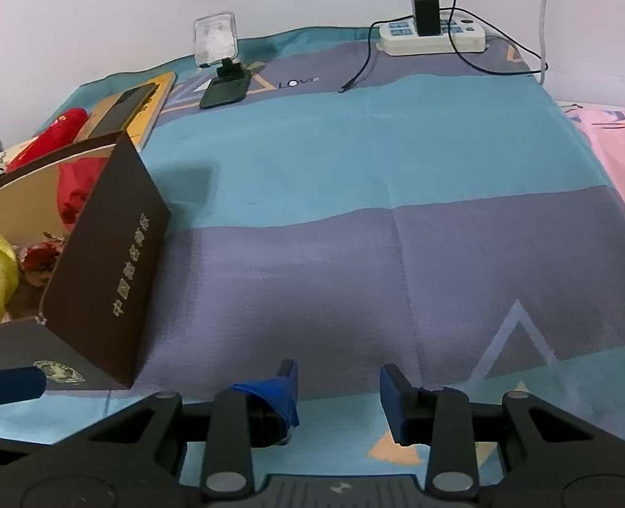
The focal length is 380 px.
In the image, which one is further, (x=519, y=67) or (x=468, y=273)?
(x=519, y=67)

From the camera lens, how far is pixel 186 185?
431 millimetres

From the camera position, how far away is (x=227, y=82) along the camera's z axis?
0.58 m

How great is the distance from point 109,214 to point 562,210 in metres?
0.40

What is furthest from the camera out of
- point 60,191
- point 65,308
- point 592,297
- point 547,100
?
point 547,100

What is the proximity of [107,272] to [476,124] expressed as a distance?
1.351 ft

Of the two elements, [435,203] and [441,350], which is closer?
[441,350]

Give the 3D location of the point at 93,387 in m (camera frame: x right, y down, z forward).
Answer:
(-0.188, 0.108, 0.274)

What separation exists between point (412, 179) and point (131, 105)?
50.6 cm

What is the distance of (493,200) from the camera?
333mm

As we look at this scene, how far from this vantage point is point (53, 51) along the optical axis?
0.58 meters

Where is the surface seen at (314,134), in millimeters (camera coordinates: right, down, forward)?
(1, -141, 444)

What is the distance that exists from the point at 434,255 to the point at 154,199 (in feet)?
0.90

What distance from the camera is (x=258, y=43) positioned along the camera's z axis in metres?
0.63

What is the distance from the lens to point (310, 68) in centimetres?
57.2

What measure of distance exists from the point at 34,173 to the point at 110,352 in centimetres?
25.4

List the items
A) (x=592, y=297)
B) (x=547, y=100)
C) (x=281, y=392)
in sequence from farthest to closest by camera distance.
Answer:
(x=547, y=100) > (x=592, y=297) > (x=281, y=392)

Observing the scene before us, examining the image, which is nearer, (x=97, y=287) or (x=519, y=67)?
(x=97, y=287)

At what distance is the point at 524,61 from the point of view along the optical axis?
1.644 ft

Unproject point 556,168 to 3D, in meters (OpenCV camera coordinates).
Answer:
(0.255, -0.095, 0.343)

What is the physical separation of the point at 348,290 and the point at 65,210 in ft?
0.88

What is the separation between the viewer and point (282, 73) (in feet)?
1.89

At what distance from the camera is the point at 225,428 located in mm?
71
